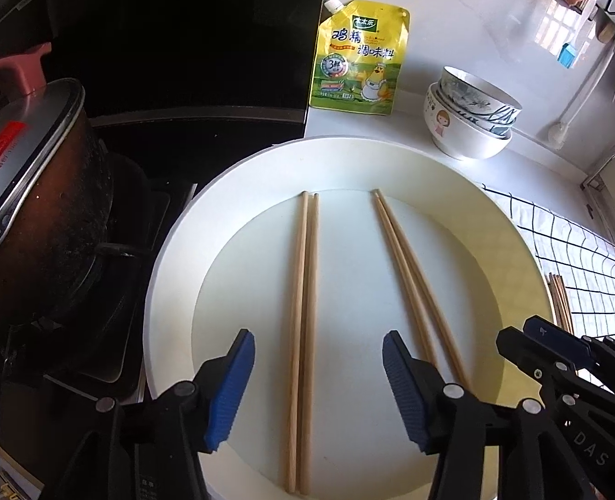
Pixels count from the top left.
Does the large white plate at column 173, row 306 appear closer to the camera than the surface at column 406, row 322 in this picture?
Yep.
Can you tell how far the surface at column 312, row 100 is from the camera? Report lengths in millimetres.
364 mm.
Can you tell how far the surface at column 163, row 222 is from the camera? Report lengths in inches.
9.5 in.
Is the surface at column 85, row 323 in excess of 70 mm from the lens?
Yep.
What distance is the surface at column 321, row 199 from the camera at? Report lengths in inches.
9.7 in.
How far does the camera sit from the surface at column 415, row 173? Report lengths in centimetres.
23.1 cm.
